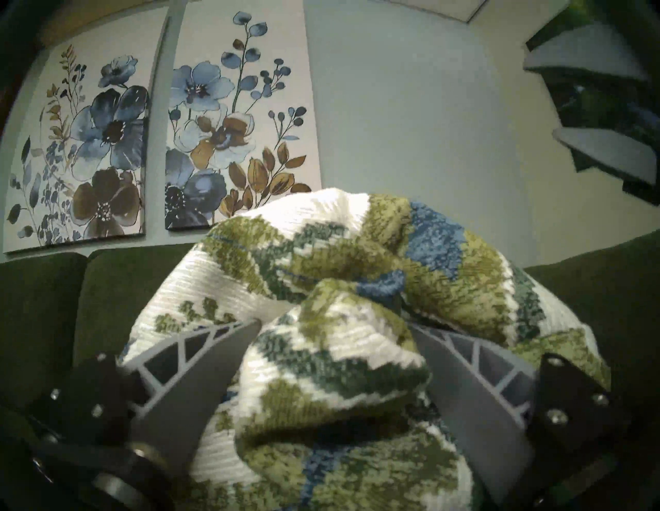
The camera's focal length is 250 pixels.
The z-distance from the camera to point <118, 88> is 85.7 cm.
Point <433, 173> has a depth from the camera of 117.6 cm.
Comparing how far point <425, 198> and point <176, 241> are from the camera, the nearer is point <176, 241>.
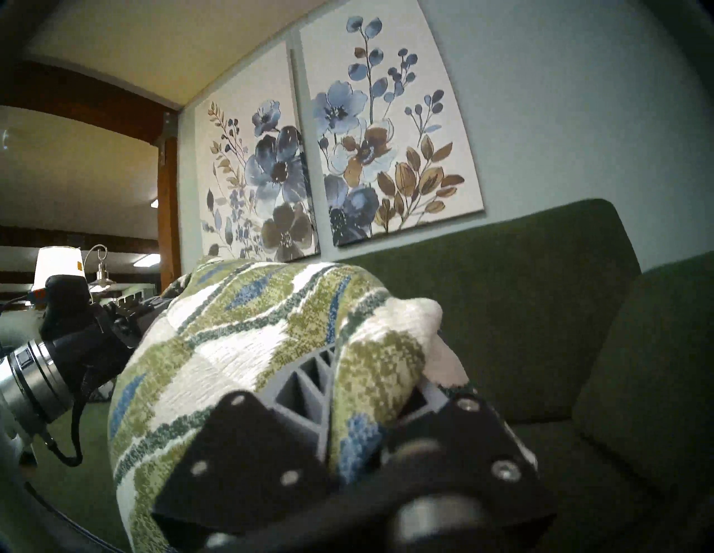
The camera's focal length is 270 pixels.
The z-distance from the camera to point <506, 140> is 88.9 cm.
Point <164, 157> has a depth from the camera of 179.1 cm.
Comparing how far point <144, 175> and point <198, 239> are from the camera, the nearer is point <198, 239>.
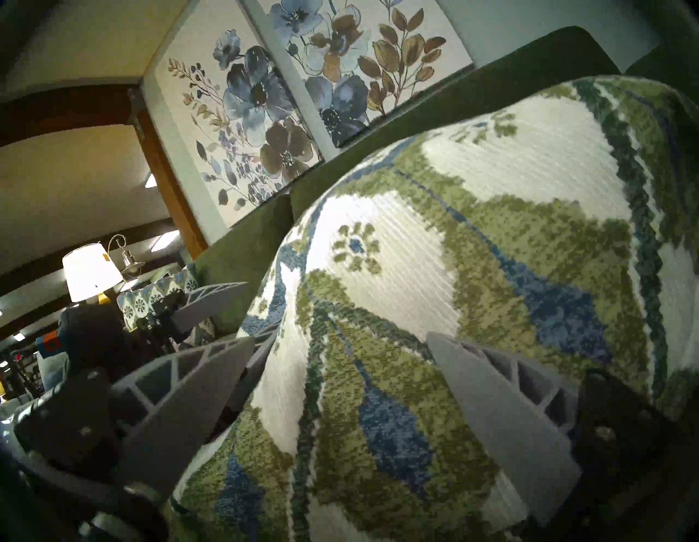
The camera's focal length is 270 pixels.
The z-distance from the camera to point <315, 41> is 97.3 cm.
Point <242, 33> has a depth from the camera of 108.8 cm.
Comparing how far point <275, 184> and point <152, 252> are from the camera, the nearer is point <275, 184>.
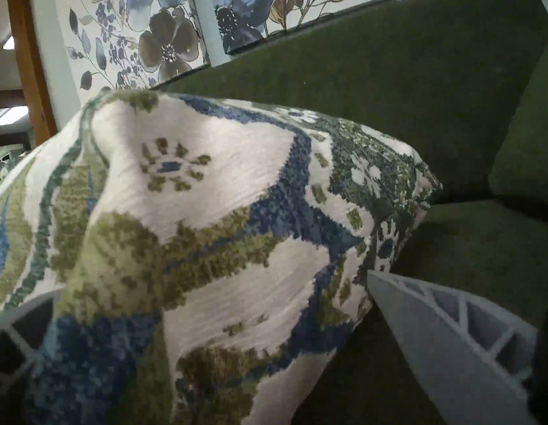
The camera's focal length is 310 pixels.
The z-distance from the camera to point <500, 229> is 36.3 cm.
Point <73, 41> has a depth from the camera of 135.2 cm.
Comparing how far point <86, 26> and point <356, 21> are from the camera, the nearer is point <356, 21>.
